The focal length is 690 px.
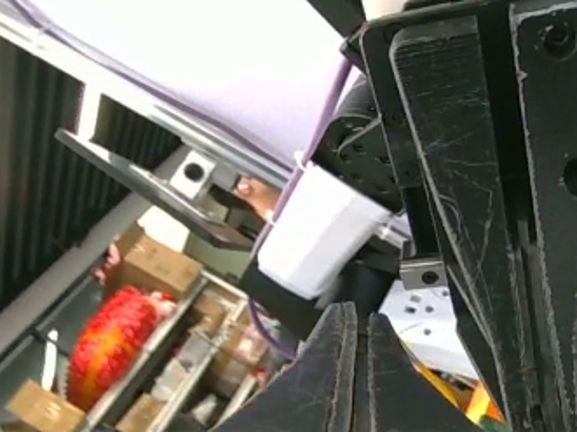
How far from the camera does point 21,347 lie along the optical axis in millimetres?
3663

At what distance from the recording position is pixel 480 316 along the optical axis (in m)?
0.165

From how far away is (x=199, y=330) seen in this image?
13.412 feet

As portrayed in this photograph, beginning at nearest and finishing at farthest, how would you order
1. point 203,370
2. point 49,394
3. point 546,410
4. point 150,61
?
1. point 546,410
2. point 150,61
3. point 49,394
4. point 203,370

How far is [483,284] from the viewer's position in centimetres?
16.3

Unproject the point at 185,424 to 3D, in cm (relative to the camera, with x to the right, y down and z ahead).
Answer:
(-57.1, 117.4, 388.6)

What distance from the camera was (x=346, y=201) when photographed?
1.222ft

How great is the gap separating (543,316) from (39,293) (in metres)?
3.895

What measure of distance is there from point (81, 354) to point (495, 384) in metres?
3.814

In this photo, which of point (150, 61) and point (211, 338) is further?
point (211, 338)

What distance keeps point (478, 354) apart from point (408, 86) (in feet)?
0.279

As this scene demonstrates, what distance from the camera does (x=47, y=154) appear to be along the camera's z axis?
3262mm

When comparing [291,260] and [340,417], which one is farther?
[291,260]

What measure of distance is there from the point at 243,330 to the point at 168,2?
344.6 cm

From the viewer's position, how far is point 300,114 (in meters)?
0.767

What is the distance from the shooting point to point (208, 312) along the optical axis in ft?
13.551

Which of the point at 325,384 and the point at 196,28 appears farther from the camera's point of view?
the point at 196,28

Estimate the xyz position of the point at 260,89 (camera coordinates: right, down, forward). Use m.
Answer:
(-0.029, -0.140, 0.772)

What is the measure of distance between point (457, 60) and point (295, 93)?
60.1 cm

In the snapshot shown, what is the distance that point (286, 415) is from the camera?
85 millimetres

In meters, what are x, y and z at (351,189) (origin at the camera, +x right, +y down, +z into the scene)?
(0.033, -0.014, 0.351)

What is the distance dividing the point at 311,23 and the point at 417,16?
0.541 metres

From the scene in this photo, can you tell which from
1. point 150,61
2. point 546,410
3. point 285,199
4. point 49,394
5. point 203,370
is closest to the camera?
point 546,410
